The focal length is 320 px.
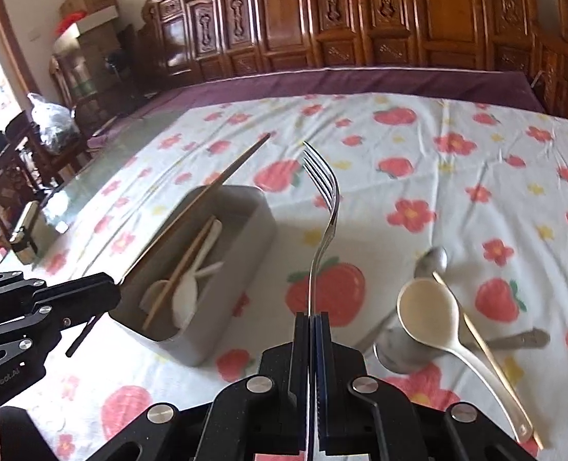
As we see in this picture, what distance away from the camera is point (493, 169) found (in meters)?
0.360

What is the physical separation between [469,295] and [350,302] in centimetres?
11.5

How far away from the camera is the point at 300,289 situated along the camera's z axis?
0.313 meters

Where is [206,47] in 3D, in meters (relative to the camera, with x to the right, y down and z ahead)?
(-0.420, -0.958, 1.424)

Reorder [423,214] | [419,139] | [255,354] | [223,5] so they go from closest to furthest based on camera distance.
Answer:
1. [255,354]
2. [423,214]
3. [419,139]
4. [223,5]

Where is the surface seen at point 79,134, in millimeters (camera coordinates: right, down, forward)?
(-1216, -573, 1518)

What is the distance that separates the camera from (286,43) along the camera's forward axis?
1.229 m

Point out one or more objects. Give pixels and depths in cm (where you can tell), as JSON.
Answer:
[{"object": "chopstick", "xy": [209, 186], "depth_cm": 39.2}, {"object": "grey tray", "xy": [240, 284], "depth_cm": 32.1}, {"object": "white spoon", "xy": [430, 309], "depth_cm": 23.8}, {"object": "metal fork", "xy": [333, 202]}]

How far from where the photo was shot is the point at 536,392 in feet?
0.552

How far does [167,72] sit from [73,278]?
161.0cm

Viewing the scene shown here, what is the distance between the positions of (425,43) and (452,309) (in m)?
1.121

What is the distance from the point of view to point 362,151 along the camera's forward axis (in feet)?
1.512

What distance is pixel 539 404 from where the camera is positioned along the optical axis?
160 mm

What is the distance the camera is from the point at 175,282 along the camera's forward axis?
341 mm

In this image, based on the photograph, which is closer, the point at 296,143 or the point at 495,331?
the point at 495,331

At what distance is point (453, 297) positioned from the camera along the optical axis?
0.788 ft

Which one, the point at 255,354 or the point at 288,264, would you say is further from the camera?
the point at 288,264

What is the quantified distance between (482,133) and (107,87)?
76.06 inches
